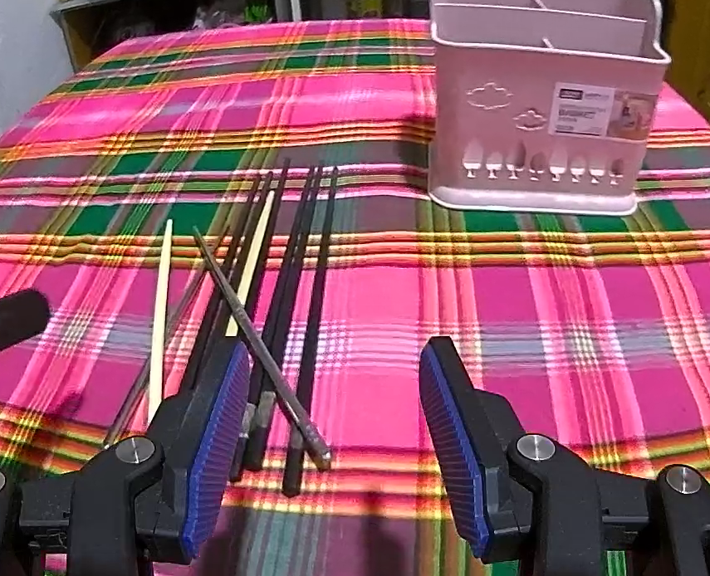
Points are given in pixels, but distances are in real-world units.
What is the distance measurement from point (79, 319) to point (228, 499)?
0.494ft

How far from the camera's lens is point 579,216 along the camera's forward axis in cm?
31.4

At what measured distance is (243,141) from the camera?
0.411m

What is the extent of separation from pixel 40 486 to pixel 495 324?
225 millimetres

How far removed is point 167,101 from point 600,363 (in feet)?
1.522

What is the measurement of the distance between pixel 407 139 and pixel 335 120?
6.9 centimetres

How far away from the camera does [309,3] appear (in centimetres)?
138.3

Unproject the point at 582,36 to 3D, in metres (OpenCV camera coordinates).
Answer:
(0.150, -0.157, 0.277)

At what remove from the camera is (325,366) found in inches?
9.70

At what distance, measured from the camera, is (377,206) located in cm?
33.2

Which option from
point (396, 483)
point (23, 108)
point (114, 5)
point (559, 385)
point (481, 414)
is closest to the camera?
point (481, 414)

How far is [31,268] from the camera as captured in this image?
0.309 metres

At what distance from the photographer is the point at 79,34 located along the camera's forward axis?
50.96 inches

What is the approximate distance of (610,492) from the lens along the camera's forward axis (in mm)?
76

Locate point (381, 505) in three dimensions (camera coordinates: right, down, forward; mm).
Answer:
(11, 89, 195)

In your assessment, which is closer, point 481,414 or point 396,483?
point 481,414

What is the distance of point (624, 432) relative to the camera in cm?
20.7

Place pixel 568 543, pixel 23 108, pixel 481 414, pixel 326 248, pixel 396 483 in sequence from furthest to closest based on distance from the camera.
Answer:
pixel 23 108 → pixel 326 248 → pixel 396 483 → pixel 481 414 → pixel 568 543

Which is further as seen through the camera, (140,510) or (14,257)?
(14,257)

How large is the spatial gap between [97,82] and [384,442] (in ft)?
1.884

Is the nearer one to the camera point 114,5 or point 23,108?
point 23,108

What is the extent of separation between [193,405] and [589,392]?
7.73 inches

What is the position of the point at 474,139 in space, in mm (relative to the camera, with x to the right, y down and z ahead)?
(74, -89, 297)
